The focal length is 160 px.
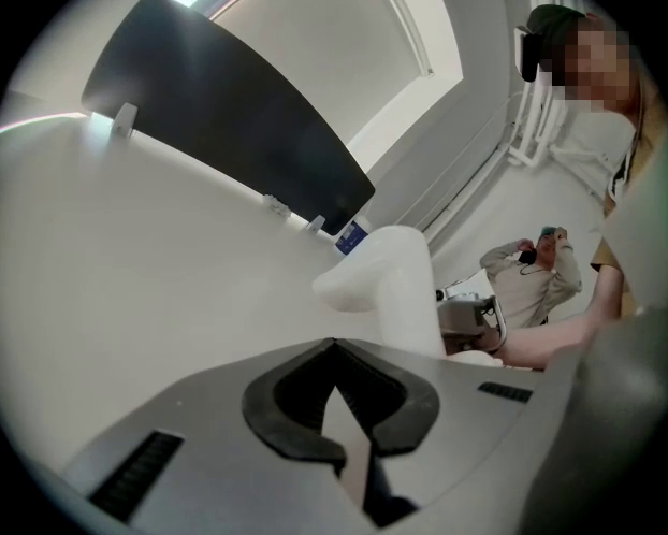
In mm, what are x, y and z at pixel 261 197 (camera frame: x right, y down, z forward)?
(-186, -180, 374)

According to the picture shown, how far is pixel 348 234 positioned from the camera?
1.773 feet

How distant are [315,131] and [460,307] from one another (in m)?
0.428

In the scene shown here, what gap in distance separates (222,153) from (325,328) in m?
0.393

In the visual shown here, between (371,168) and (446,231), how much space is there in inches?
55.14

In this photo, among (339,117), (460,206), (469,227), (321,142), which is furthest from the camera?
(469,227)

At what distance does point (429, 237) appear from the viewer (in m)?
1.396

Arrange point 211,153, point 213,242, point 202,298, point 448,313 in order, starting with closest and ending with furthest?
point 448,313 < point 202,298 < point 213,242 < point 211,153

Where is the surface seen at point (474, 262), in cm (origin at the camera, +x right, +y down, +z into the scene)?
(159.9, -4.8, 150.7)

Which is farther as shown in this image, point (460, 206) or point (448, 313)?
point (460, 206)

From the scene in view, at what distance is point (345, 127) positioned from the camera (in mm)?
561

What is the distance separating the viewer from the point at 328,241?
0.576 metres

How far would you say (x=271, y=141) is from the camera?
284 mm

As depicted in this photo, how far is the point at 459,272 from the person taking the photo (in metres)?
1.587

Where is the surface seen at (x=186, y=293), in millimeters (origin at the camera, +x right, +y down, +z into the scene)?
(-139, 25, 120)

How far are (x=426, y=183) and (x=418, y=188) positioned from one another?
0.085 metres

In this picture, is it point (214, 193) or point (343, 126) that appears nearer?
point (214, 193)

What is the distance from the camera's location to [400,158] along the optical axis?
58.8 centimetres

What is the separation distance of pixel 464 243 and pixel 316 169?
1994mm

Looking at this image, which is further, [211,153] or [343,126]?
[343,126]

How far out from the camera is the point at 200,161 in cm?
23.9

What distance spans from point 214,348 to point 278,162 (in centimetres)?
38.3

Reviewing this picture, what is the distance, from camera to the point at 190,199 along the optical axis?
7.55 inches
